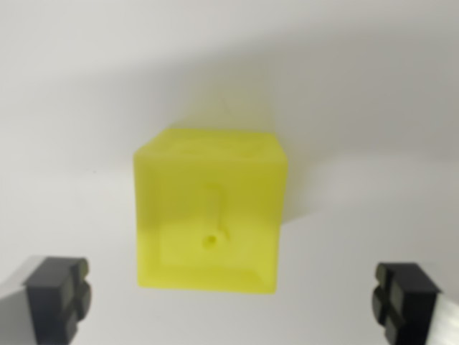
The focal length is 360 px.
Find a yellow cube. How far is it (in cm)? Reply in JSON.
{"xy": [211, 186], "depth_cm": 13.6}
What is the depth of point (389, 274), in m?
0.10
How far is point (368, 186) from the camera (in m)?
0.19
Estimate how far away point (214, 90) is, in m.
0.17
